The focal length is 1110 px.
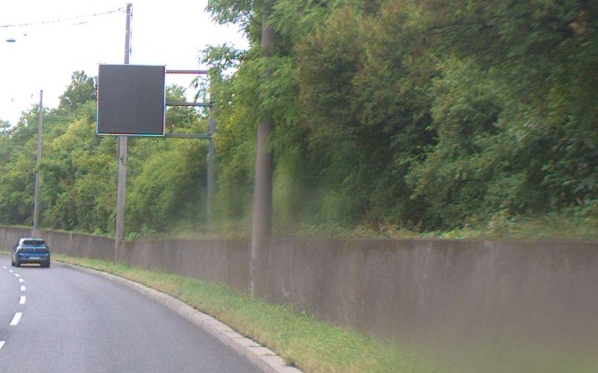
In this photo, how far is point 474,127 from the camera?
15648 millimetres

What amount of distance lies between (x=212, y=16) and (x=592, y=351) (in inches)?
613

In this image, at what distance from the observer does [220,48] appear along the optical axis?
993 inches

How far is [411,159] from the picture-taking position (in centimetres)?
1495

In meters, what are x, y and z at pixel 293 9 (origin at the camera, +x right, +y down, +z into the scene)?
(-0.11, -3.14, 20.95)

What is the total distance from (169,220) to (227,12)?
20430 mm

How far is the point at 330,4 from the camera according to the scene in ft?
67.2

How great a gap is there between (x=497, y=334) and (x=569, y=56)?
2.39 meters

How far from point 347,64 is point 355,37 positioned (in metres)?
0.60

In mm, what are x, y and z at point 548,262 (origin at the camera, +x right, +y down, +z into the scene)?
(2000, 585, 9234)

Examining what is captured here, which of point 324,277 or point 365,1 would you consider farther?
point 365,1

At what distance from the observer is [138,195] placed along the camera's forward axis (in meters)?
51.3

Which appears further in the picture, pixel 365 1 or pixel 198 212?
pixel 198 212

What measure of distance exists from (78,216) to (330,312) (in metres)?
61.0

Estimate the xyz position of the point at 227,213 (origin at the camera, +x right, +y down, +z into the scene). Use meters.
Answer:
(-2.23, 0.82, 34.66)

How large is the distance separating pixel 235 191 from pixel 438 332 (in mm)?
23013

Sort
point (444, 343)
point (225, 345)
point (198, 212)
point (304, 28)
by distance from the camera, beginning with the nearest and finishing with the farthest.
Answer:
1. point (444, 343)
2. point (225, 345)
3. point (304, 28)
4. point (198, 212)

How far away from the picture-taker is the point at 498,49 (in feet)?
35.7

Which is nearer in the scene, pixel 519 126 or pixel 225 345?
pixel 519 126

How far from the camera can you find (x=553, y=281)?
9110 millimetres

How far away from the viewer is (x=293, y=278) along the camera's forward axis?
19611 millimetres

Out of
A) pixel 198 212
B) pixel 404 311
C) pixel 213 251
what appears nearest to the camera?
pixel 404 311

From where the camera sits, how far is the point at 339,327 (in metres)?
15.1
